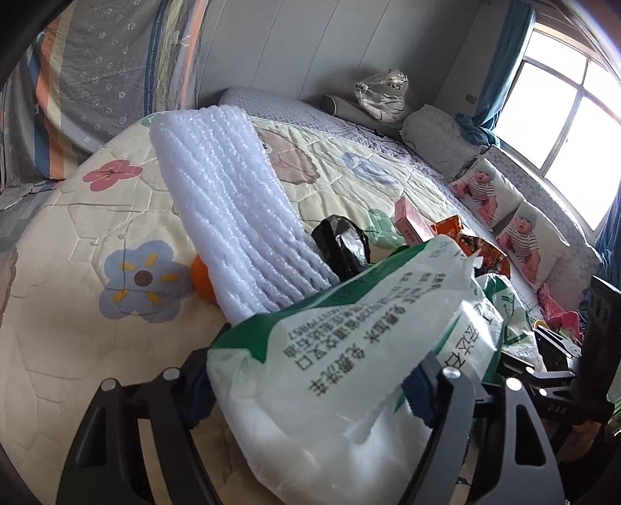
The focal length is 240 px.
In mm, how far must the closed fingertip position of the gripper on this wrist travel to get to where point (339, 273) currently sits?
37

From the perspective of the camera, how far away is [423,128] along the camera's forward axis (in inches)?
63.79

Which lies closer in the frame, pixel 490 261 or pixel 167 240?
pixel 167 240

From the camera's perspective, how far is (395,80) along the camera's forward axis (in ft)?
4.45

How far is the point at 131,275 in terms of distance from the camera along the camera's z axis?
14.0 centimetres

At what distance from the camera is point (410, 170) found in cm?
51.0

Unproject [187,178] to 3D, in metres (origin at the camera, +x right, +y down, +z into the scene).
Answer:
(-0.053, -0.037, 0.088)

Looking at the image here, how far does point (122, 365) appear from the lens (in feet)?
0.32

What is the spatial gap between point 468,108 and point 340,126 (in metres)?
1.46

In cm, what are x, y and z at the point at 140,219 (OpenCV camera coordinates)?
(-15.7, -4.1, 17.6)

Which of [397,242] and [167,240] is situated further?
[397,242]

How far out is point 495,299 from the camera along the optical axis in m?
0.16

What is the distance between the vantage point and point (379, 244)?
0.872ft

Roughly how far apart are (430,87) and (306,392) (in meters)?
2.75

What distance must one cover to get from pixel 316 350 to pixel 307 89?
208.4 cm

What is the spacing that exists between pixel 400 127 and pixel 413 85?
1.847ft

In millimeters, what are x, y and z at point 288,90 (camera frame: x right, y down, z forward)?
(-182, -1393, 1540)

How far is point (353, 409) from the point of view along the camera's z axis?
6.2 cm

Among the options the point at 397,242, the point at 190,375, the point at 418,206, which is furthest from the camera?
the point at 418,206

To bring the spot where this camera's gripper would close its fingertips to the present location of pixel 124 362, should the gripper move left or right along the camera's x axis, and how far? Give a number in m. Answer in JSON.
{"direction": "left", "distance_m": 0.110}

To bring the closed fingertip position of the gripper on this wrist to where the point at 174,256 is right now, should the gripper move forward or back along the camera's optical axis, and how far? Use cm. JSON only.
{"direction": "forward", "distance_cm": 3.6}

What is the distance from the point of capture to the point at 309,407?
0.206 ft

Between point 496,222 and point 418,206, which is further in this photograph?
point 496,222

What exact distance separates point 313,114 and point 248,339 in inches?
61.92

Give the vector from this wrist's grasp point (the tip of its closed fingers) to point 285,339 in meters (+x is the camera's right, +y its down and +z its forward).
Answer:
(-0.009, -0.008, -0.050)

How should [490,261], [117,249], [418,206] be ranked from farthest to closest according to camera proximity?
[418,206] > [490,261] > [117,249]

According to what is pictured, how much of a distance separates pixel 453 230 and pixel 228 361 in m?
0.32
